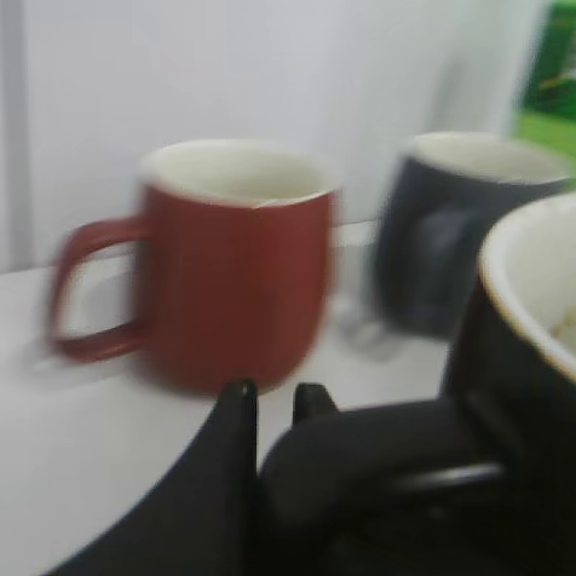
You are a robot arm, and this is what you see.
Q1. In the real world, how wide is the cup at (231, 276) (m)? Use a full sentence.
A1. The width of the cup at (231, 276) is 0.100 meters.

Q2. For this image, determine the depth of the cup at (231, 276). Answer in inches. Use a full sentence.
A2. The cup at (231, 276) is at a depth of 8.5 inches.

